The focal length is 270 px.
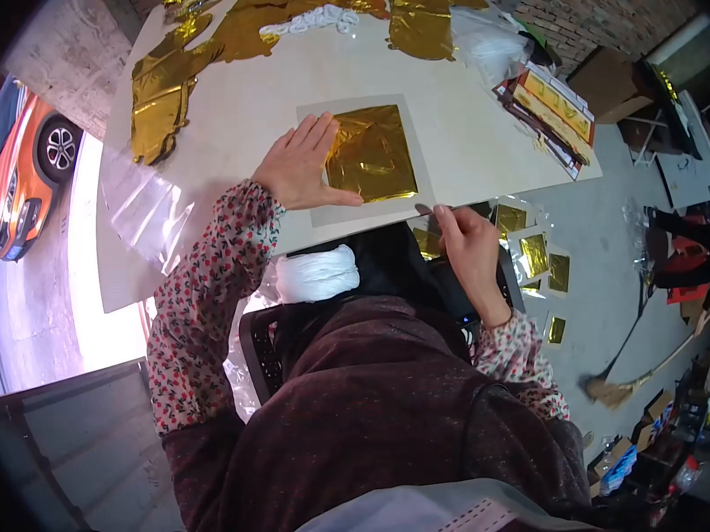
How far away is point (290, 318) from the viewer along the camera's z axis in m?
0.530

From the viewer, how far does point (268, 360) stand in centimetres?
48.8

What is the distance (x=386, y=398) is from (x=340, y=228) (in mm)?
205

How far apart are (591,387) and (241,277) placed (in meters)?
1.938

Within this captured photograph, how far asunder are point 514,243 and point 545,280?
200 millimetres

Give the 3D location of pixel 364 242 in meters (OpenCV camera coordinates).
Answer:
(0.018, -0.046, 0.536)

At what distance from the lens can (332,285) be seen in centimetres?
50.5

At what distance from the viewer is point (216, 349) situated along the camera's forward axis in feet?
0.900

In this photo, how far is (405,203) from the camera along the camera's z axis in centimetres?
34.5

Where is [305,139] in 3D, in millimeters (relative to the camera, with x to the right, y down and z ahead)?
(-66, -166, 328)

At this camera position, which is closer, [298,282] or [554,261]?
[298,282]

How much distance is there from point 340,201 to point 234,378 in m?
1.115

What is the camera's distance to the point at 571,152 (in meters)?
0.348

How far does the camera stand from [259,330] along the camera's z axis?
494mm

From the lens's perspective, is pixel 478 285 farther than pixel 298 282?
No

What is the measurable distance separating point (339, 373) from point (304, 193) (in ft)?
0.679

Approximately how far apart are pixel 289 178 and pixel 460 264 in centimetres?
22.3

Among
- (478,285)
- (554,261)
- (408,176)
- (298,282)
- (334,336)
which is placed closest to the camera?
(478,285)

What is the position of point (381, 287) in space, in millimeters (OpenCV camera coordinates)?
(50, 42, 517)

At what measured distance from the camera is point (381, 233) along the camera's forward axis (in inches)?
20.72

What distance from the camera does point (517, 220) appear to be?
839 millimetres

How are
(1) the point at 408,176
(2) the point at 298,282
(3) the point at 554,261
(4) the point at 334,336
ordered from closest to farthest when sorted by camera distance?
(1) the point at 408,176, (4) the point at 334,336, (2) the point at 298,282, (3) the point at 554,261

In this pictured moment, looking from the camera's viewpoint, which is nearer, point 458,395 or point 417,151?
point 458,395
